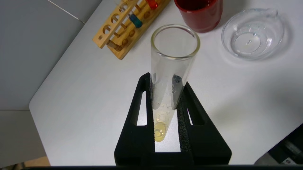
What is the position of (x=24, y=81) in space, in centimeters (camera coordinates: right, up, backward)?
(-43.9, 0.8, -52.8)

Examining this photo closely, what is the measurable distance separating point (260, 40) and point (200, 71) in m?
0.121

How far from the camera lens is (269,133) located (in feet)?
0.827

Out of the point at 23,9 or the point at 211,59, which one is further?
the point at 23,9

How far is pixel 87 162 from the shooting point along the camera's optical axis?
0.415 metres

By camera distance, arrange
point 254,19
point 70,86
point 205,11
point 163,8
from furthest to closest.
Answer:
1. point 70,86
2. point 163,8
3. point 254,19
4. point 205,11

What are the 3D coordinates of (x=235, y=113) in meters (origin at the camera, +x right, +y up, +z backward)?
(0.157, -0.055, -0.279)

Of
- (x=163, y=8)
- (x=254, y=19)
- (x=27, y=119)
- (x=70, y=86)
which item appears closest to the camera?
(x=254, y=19)

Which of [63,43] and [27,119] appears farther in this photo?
[27,119]

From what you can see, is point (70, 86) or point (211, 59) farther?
point (70, 86)

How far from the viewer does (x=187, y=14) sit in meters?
0.267

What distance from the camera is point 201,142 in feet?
0.234

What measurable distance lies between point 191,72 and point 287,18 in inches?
7.42

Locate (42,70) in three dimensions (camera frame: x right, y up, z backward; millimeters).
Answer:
(-387, 49, -545)

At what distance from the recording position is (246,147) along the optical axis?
262mm

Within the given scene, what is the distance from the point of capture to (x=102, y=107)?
42.5 cm

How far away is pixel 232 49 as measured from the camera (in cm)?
30.2

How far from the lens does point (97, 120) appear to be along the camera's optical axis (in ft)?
1.393

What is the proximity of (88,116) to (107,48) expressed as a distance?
0.208 metres

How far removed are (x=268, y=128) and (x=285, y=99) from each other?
0.182ft

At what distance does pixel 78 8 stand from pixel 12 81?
328 millimetres

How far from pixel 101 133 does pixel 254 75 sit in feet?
1.247

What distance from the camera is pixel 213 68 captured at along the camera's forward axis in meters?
0.311
